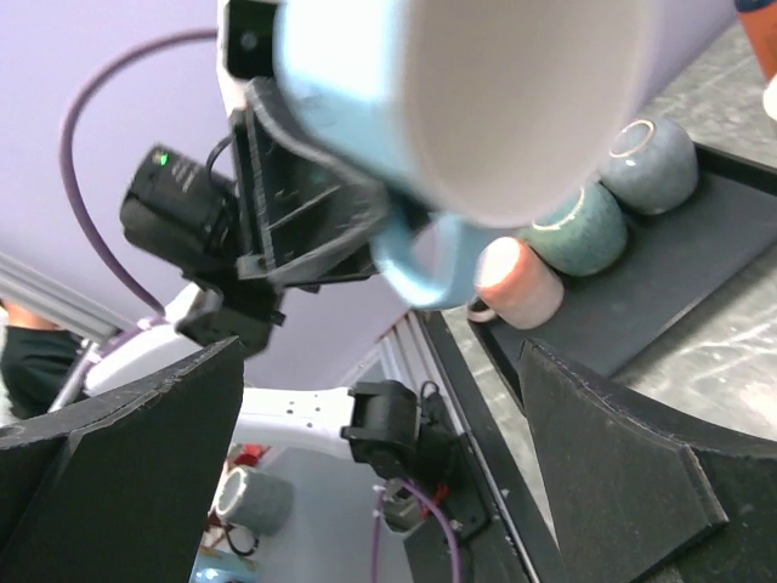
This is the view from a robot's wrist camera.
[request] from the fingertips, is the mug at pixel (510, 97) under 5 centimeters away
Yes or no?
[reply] no
